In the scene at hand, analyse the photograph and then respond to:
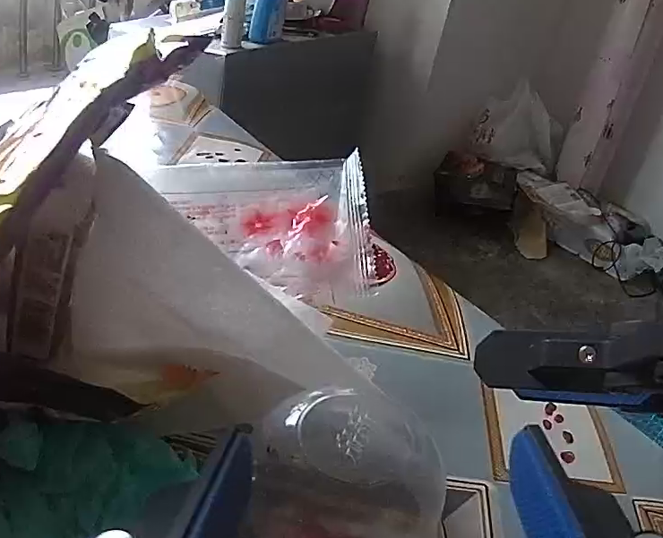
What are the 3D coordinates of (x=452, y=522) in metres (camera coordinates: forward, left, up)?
(0.189, -0.045, -0.095)

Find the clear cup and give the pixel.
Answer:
(341, 509)

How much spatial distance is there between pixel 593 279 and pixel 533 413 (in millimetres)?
1175

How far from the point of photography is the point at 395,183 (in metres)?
1.480

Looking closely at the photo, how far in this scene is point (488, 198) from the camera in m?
1.294

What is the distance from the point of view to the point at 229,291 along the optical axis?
0.200m

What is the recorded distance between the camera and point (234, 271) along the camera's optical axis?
0.200 meters

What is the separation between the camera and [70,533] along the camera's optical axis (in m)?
0.127

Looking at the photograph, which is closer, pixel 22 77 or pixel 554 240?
pixel 554 240

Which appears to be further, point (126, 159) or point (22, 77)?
point (22, 77)

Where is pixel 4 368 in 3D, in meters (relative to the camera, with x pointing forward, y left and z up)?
(0.130, 0.090, -0.025)

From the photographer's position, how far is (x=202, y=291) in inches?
7.78

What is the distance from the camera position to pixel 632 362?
123 millimetres

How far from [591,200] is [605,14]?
0.633 meters

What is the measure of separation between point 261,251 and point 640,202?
1.661 metres

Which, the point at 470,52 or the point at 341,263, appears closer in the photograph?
the point at 341,263

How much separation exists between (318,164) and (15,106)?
1.111 feet

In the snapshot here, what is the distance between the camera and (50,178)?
114 mm
